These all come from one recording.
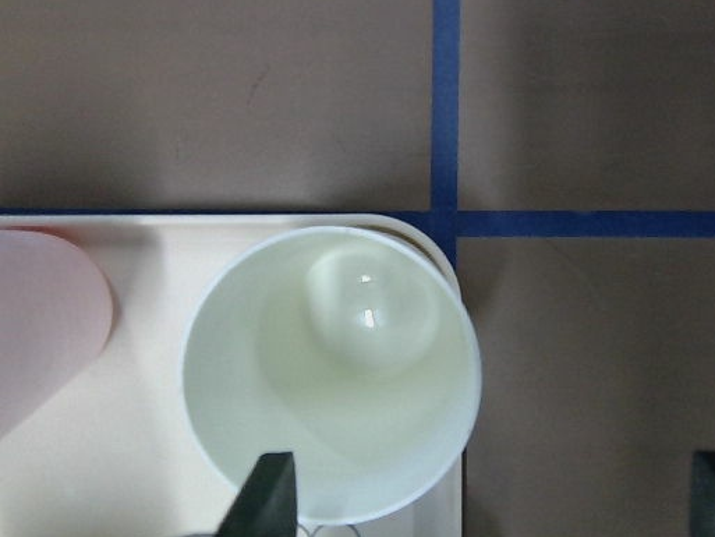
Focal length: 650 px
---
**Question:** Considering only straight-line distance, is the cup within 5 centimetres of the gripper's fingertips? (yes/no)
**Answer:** No.

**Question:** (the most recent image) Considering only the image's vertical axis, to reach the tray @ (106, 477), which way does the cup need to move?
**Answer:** Down.

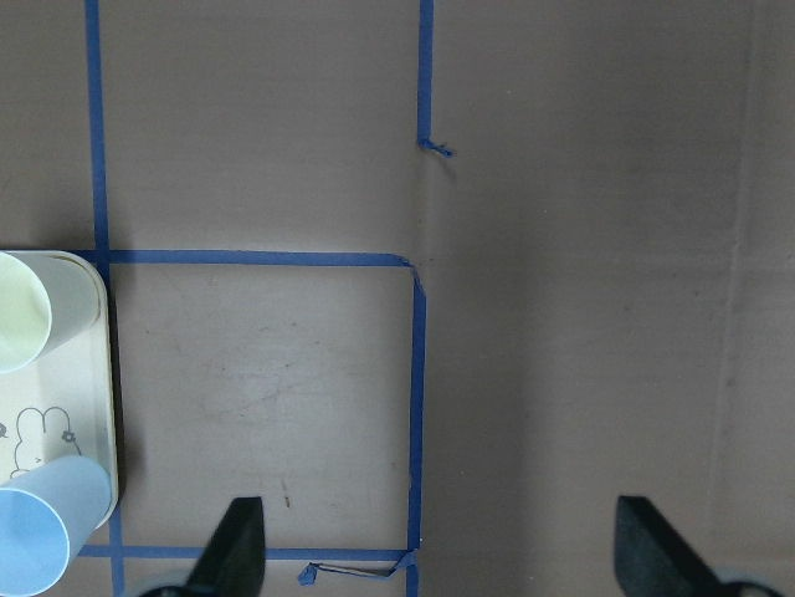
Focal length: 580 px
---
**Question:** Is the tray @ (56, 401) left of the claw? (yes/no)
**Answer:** Yes.

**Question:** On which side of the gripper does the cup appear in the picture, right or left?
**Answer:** Left.

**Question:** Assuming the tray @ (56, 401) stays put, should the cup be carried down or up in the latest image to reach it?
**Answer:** Down.

